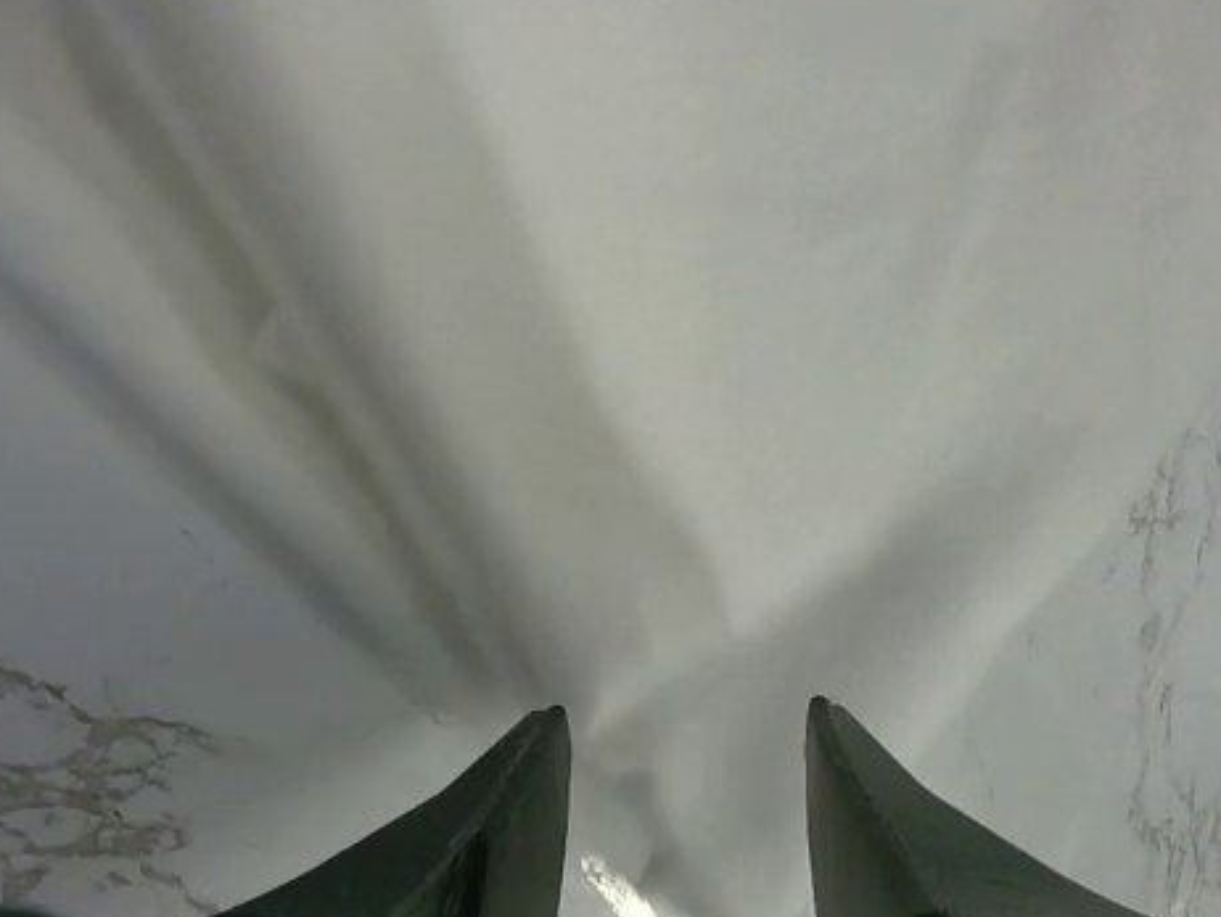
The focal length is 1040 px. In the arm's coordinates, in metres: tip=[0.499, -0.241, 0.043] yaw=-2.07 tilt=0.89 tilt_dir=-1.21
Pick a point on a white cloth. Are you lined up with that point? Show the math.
White cloth: pixel (683, 344)
Where the gripper would land if lowered vertically: (568, 678)
Gap right in the image ≈ 0.027 m
Gap up in the image ≈ 0.053 m
Image right, in the arm's axes = (cos(yaw), sin(yaw)) = (cos(-2.07), sin(-2.07)) = (-0.479, -0.878)
Image up, in the arm's axes = (-sin(yaw), cos(yaw)) = (0.878, -0.479)
Move = gap right * image right + gap up * image up = 0.027 * (-0.479, -0.878) + 0.053 * (0.878, -0.479) = (0.034, -0.049) m
Goal = tip + move = (0.499, -0.241) + (0.034, -0.049) = (0.533, -0.290) m
Length of the move = sqrt(0.034^2 + (-0.049)^2) = 0.060 m
Lined up (within 0.02 m)? 0.060 >= 0.02, so no
